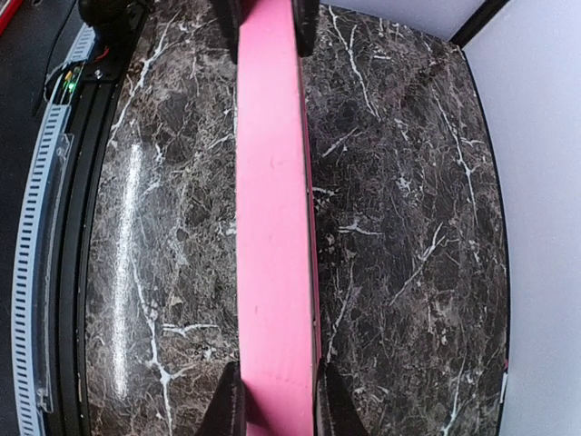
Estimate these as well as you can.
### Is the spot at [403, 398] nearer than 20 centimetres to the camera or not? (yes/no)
no

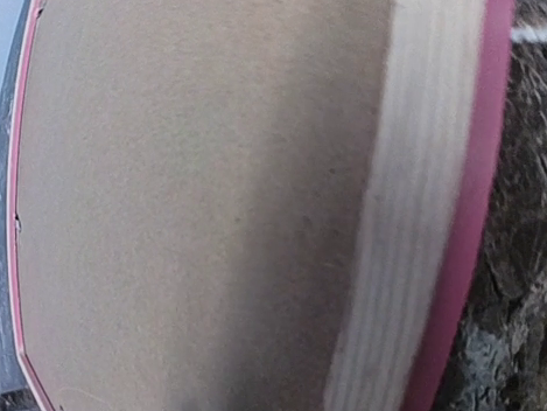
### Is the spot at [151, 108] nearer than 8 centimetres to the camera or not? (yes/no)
no

